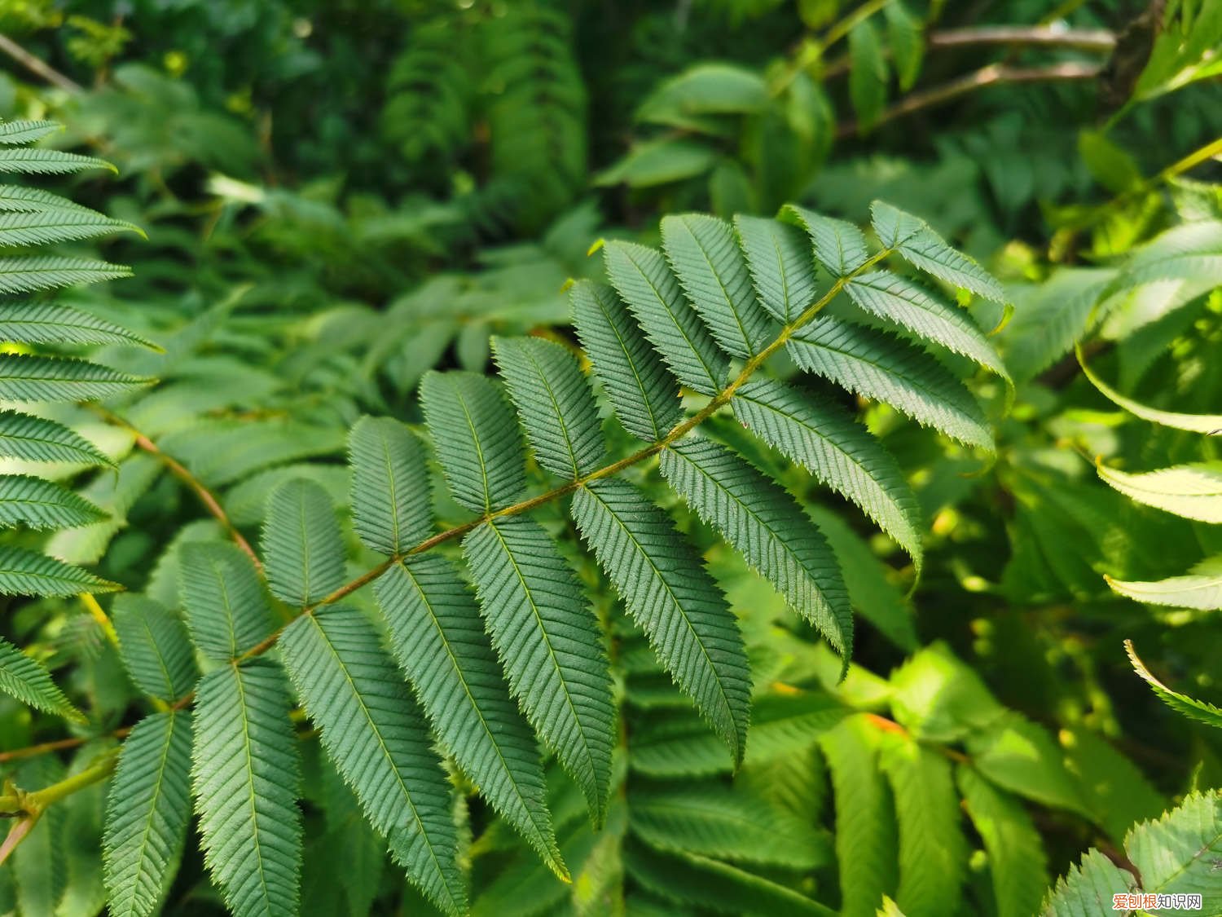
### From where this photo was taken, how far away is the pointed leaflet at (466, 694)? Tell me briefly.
The camera is 0.206 m from the pointed leaflet at (466, 694).

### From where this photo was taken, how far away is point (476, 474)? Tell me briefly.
The camera is 0.223 m from point (476, 474).

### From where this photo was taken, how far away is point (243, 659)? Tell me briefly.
The camera is 0.224 m from point (243, 659).

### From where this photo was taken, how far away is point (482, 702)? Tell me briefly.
The camera is 0.206 m from point (482, 702).

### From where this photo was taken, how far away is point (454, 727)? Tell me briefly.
The camera is 0.202 m from point (454, 727).

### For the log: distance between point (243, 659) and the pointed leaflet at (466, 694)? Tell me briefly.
Around 0.057 m.

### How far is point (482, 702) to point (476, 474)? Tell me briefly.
My estimate is 0.051 m.

